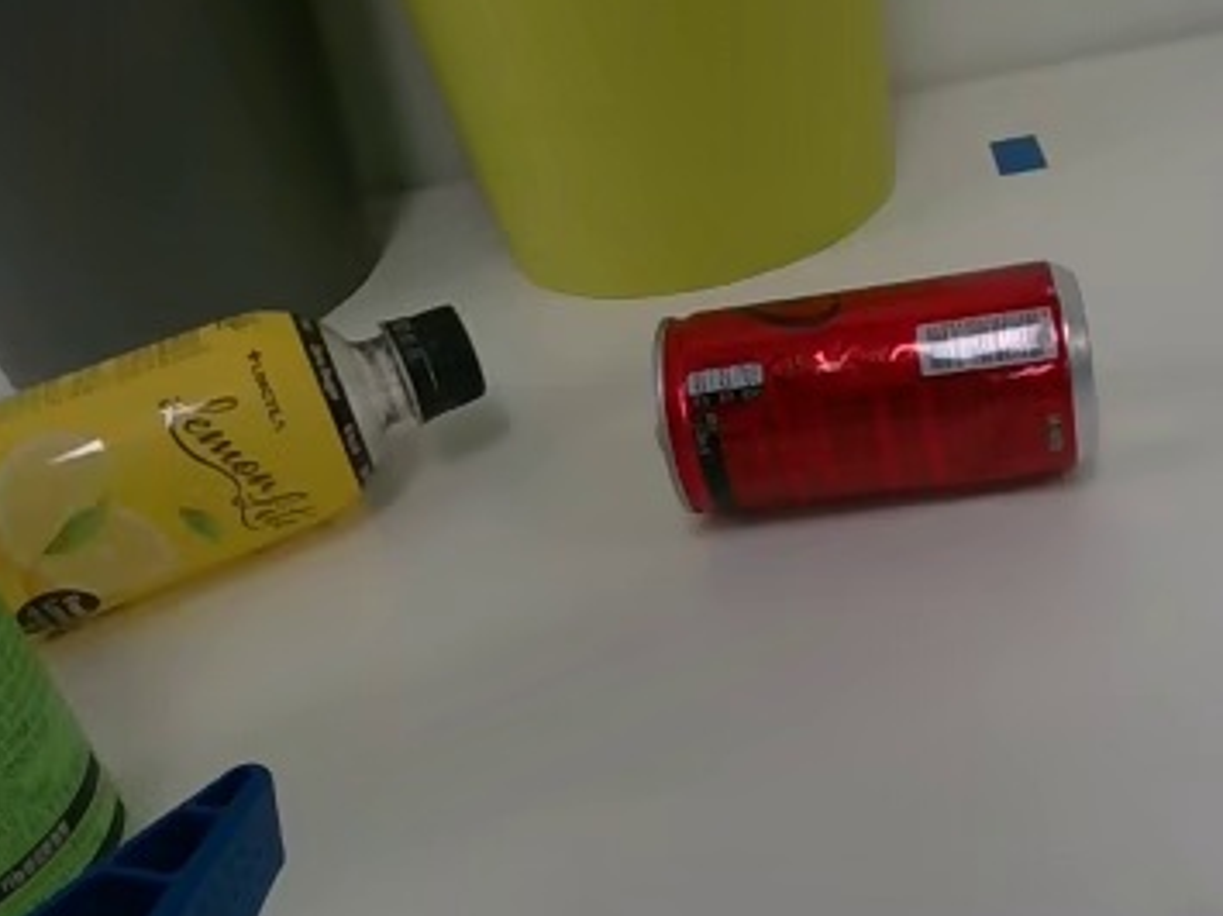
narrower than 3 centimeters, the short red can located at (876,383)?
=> no
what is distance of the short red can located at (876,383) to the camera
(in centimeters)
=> 32 centimeters
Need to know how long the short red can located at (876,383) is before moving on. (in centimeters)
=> 10 centimeters
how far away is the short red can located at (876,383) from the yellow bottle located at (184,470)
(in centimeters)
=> 18 centimeters
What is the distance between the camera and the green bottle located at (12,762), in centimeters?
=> 26 centimeters
